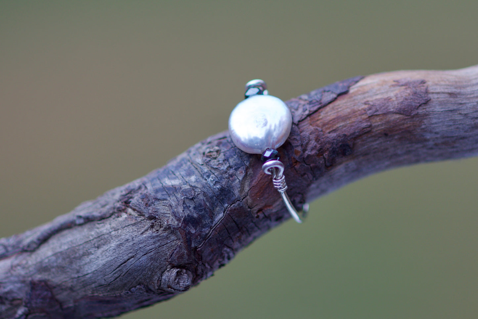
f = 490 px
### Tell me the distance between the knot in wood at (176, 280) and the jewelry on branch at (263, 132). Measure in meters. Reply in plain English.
That's roughly 0.028 meters.

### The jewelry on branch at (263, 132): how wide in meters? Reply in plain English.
Around 0.010 meters across.

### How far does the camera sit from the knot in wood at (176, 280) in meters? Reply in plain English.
Maybe 0.082 meters.

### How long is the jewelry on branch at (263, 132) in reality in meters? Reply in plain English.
It's 0.025 meters long.

